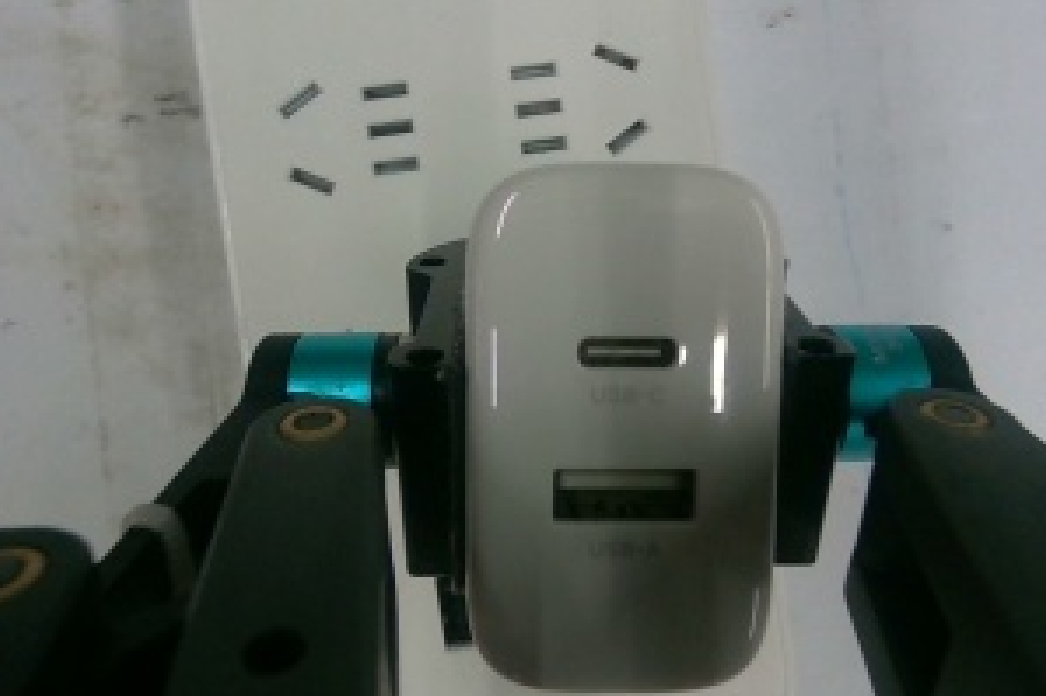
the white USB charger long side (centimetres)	6.0
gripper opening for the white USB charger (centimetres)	3.5
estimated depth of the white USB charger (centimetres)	8.4
